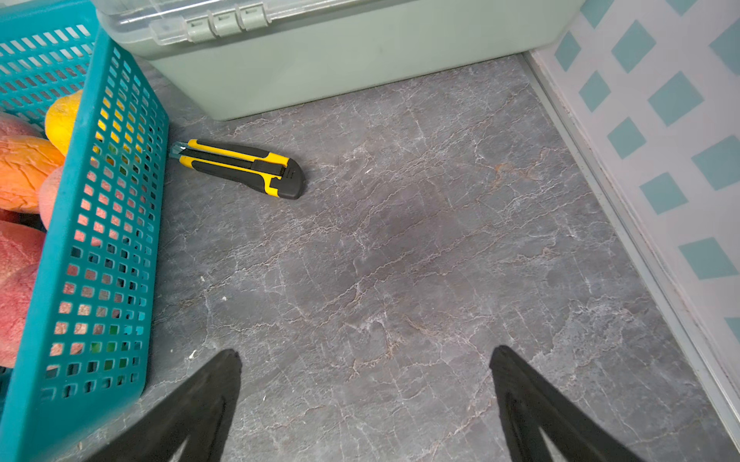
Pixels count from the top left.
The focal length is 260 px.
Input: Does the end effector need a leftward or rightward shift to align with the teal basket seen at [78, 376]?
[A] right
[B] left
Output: B
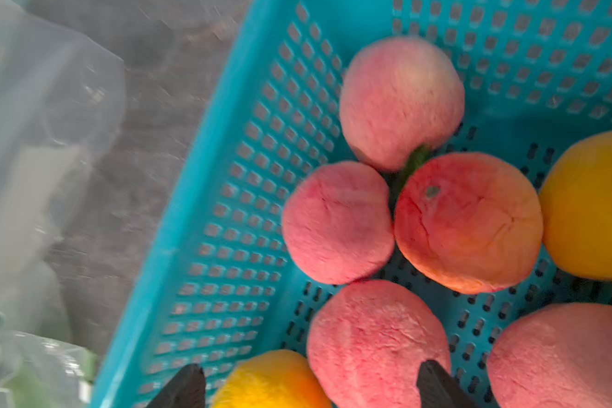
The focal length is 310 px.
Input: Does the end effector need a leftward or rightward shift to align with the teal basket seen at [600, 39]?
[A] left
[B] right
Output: B
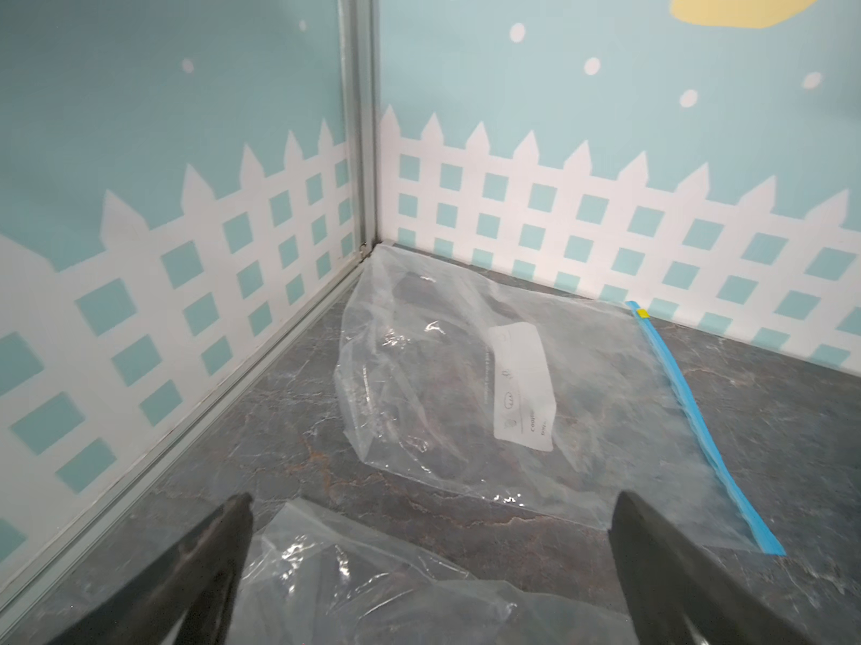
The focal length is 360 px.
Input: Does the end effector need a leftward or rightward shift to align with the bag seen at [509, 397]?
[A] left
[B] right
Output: B
